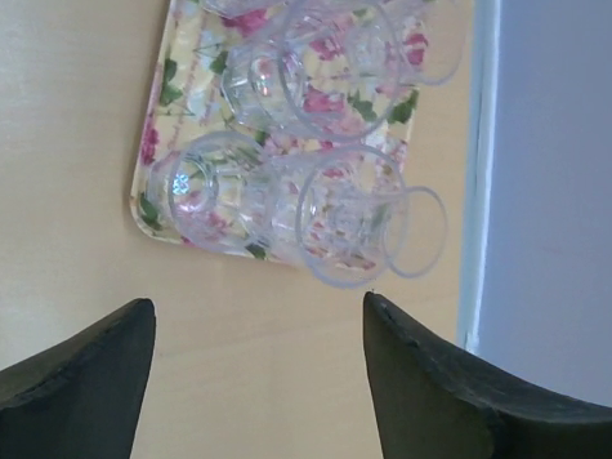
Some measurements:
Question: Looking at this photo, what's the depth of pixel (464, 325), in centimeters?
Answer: 53.0

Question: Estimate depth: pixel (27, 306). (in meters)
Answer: 0.283

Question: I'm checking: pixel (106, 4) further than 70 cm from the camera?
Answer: no

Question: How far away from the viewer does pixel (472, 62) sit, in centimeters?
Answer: 49.4

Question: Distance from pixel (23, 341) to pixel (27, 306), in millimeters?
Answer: 21

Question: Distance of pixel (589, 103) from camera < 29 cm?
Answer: no

